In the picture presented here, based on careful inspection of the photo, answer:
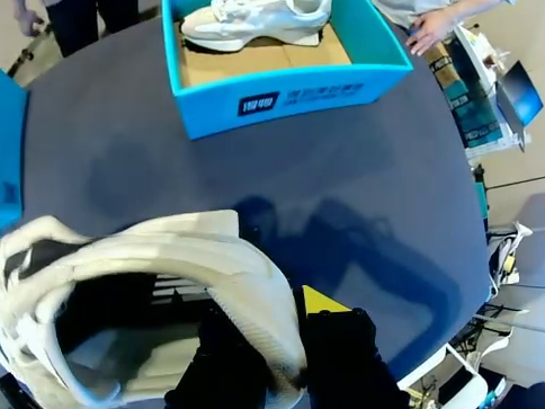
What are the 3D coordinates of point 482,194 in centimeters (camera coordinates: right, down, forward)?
(170.1, -7.5, 136.7)

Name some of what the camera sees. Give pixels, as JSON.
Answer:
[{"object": "collar", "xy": [251, 308]}]

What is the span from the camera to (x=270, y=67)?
1.295 feet

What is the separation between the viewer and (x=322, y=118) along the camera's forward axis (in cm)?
40.9

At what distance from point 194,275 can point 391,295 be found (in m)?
0.449

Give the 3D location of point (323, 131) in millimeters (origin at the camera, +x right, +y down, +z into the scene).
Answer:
(91, -132, 407)

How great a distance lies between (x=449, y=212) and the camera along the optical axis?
1.505 feet

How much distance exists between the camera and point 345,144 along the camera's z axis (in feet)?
1.354

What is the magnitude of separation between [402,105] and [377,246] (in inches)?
13.01

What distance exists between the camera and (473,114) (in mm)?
943

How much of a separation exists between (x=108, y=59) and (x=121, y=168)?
25.7 cm

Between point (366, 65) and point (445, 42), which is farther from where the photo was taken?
point (445, 42)

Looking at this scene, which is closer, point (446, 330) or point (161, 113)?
point (161, 113)

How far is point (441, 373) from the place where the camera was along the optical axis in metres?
1.320

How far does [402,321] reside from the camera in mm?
409

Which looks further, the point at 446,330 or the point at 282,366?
the point at 446,330

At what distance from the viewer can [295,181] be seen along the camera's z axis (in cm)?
38.7

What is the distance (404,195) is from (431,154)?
14.8cm
